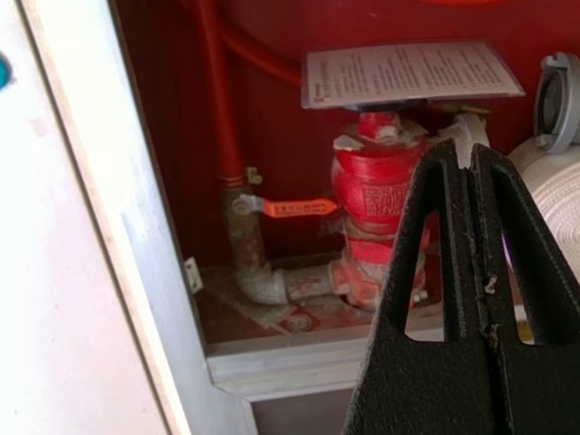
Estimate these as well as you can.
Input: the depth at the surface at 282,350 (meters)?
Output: 0.676 meters
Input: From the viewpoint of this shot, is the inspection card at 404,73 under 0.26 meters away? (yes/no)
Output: No
